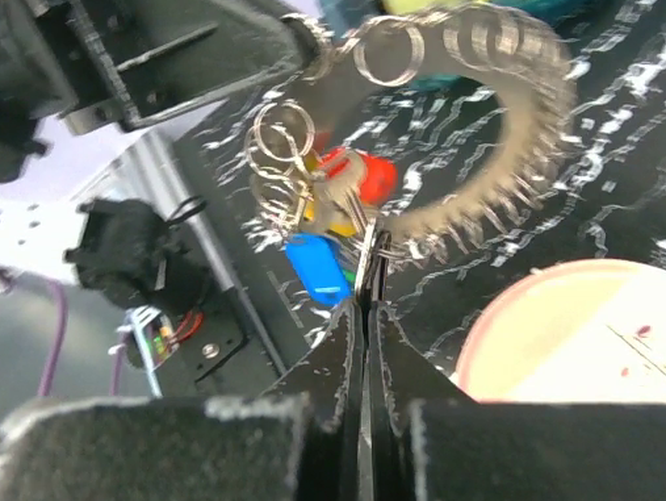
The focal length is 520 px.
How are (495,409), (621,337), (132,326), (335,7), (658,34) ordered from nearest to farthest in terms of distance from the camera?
(495,409), (621,337), (658,34), (335,7), (132,326)

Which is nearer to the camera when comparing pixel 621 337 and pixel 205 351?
pixel 621 337

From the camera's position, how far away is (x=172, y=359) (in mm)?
557

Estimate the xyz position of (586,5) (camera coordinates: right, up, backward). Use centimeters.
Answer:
(25.9, 25.0, -50.0)

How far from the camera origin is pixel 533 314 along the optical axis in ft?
1.284

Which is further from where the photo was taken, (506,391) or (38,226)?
(38,226)

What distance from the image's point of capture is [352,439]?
2.64 inches

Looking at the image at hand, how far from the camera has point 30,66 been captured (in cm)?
24.1

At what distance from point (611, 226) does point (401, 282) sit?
0.183m

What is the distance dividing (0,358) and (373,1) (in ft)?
2.122

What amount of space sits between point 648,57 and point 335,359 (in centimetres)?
49.3

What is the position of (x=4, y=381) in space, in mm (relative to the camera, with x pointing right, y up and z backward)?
(-411, -165, -675)

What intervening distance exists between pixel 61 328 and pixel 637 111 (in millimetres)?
690

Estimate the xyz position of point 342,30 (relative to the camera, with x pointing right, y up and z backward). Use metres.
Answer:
(0.010, 0.230, -0.535)

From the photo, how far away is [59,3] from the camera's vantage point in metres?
0.193

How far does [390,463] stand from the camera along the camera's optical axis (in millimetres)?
47

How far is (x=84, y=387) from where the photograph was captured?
0.604 meters

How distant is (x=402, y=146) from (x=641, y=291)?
27.1 centimetres

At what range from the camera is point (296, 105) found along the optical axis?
18.2cm

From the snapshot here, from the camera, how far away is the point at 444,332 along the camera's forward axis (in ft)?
1.410

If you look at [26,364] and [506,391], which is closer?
[506,391]

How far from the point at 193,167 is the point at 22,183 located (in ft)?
0.807

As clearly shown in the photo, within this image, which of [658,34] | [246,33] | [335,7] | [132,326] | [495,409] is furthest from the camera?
[132,326]
